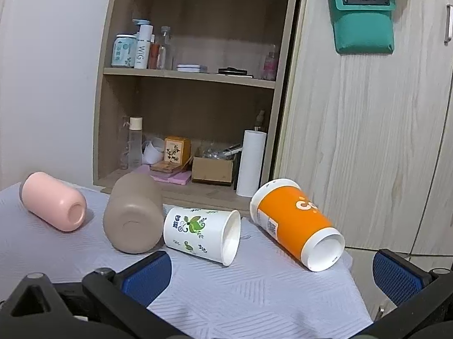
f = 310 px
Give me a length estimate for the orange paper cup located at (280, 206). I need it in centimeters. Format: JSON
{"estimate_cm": 15}
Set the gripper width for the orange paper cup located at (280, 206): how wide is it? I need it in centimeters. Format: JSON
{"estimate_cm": 7}
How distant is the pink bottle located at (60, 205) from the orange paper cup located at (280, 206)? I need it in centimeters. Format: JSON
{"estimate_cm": 30}
